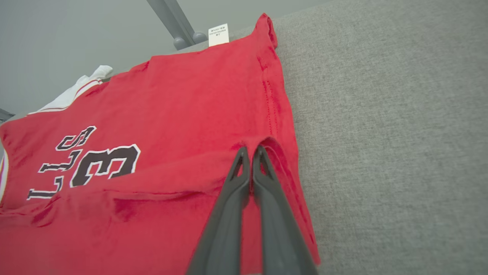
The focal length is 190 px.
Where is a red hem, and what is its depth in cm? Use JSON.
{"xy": [282, 153], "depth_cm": 11.9}
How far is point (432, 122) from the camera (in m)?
0.116
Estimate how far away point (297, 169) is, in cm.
12.1
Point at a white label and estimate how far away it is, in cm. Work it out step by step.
Pixel: (219, 34)
Edge pixels: (208, 37), (228, 32)
Size in the image = sqrt((228 - 208)**2 + (37 - 32)**2) = 21 px
Physical size ~ 2.8 cm
Depth = focal length * physical size / size in the image = 190 * 2.8 / 21 = 25.3 cm
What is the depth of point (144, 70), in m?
0.254
